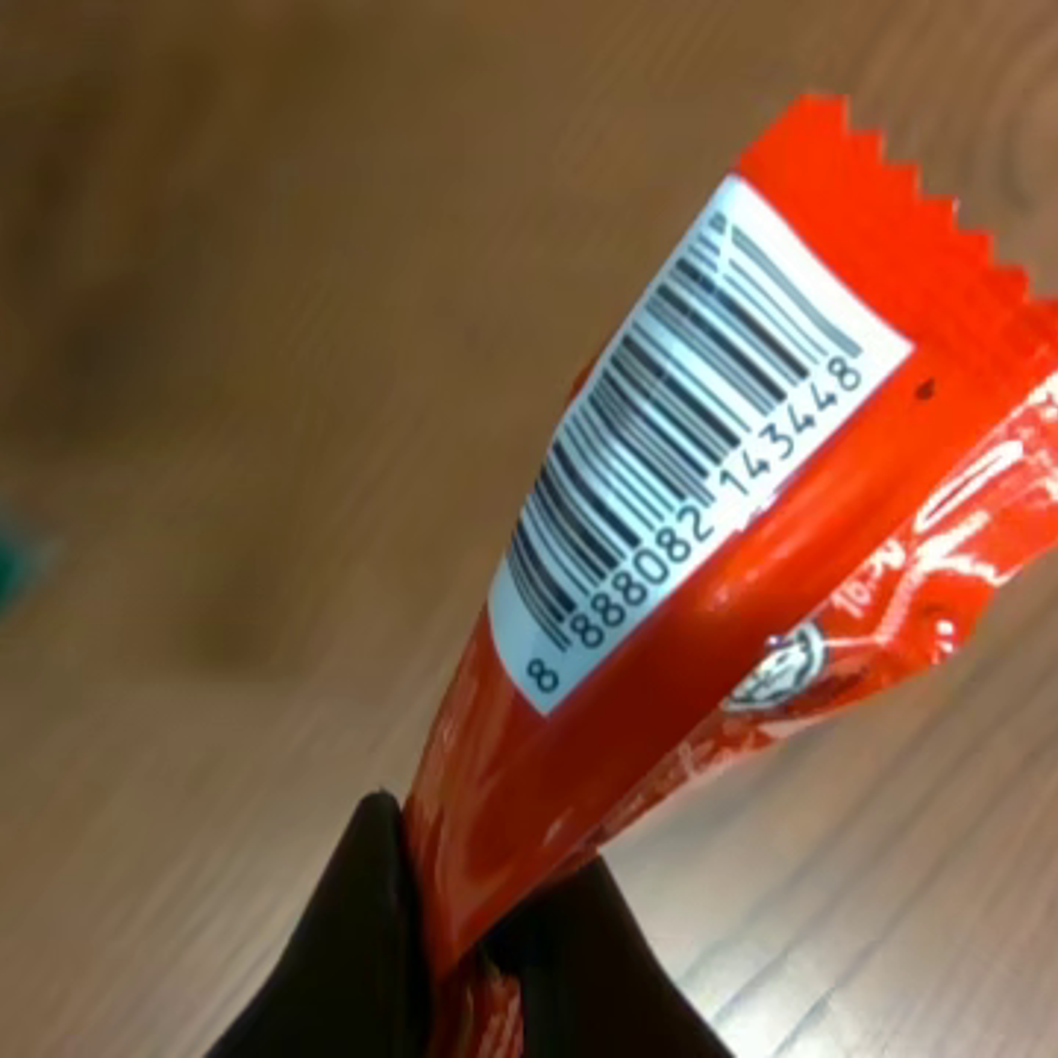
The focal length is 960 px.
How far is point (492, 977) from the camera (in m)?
0.07
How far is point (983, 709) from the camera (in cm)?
25.3
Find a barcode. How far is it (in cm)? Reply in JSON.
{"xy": [747, 354], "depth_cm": 6.6}
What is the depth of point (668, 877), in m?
0.24
